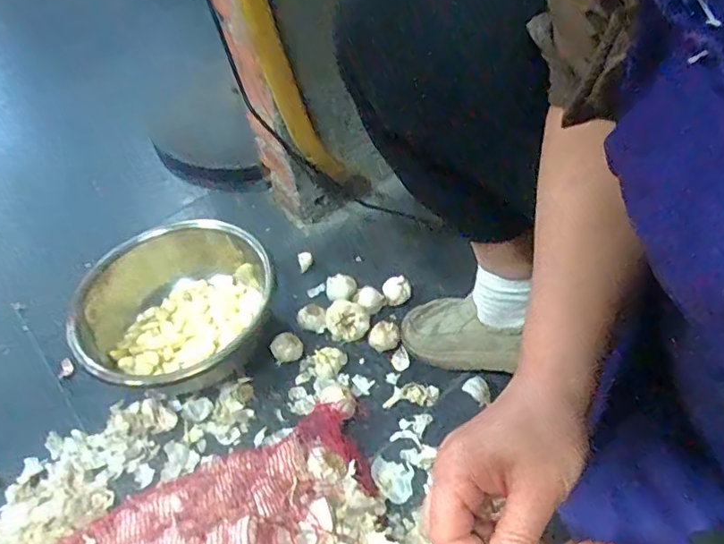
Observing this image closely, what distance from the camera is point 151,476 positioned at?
67.7cm

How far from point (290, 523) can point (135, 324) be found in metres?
0.394

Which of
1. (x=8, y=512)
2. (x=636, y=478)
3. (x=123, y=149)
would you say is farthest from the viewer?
(x=123, y=149)

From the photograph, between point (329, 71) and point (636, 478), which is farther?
point (329, 71)

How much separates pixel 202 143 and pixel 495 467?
97.3 centimetres

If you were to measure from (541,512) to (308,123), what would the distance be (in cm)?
65.9

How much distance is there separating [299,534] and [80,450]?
0.335 m

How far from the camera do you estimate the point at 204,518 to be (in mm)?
573

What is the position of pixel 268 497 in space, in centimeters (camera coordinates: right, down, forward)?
(-9.8, 23.8, 56.9)

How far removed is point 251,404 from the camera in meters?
0.724

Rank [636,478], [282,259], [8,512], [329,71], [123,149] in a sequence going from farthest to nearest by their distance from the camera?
[123,149] → [282,259] → [329,71] → [8,512] → [636,478]

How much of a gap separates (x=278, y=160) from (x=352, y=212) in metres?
0.155

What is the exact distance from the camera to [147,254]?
33.12 inches

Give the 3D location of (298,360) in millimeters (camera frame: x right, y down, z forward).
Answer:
(-88, 123, 756)

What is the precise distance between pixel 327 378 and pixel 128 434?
264 mm

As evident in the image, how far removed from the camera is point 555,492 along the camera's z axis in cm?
27.5

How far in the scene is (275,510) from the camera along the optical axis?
0.560 m

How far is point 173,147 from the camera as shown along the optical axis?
108.0cm

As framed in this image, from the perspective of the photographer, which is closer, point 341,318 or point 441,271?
point 341,318

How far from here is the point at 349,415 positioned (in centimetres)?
67.3

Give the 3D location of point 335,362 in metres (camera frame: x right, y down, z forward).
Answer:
(-0.035, 0.123, 0.728)

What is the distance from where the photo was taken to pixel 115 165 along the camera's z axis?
1059 millimetres

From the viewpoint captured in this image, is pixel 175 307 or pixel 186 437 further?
pixel 175 307
